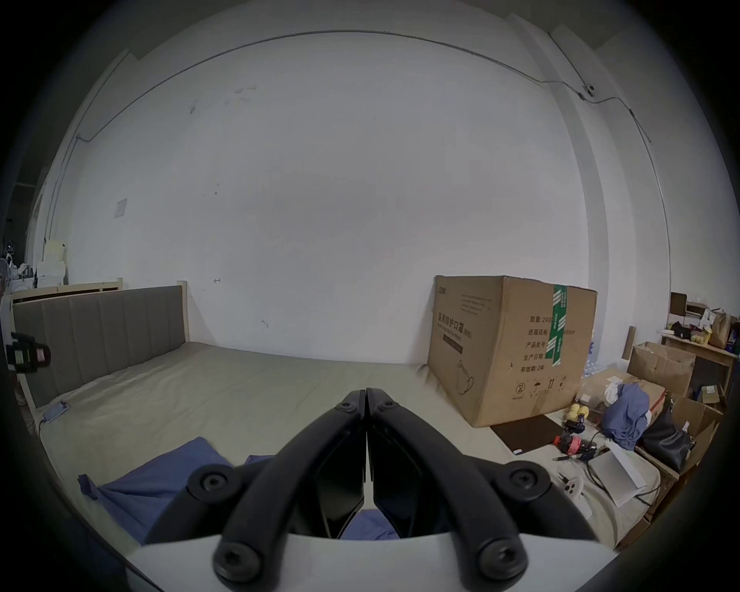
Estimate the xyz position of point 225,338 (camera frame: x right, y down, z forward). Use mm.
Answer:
(-886, 258, 1137)

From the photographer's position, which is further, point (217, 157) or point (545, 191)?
point (545, 191)

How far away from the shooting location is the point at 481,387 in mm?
603

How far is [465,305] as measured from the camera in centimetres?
79.3

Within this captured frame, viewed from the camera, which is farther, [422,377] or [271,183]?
[271,183]

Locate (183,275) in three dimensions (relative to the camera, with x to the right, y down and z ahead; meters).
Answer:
(-1.216, -0.137, 1.086)

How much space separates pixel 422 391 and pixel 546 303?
599mm

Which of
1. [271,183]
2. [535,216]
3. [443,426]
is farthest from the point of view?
[535,216]

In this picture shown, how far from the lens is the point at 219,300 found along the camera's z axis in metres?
1.117

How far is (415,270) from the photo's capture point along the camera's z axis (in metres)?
1.161

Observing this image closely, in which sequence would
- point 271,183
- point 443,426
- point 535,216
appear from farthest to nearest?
1. point 535,216
2. point 271,183
3. point 443,426

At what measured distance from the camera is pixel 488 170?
1116mm

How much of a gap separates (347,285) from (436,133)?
110.2 centimetres

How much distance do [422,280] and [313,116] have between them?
1.235 m

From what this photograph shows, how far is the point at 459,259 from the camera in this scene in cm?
116.6

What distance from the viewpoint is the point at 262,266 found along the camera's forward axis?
1.116 meters

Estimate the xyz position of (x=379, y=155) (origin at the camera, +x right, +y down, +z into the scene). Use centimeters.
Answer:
(5.2, -81.1, 108.9)

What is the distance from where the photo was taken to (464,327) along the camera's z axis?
2.585 ft

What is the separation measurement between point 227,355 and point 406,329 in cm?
99.7

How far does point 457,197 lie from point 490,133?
640 mm

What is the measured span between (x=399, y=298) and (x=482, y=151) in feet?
3.673

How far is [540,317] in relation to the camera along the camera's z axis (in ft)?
1.839
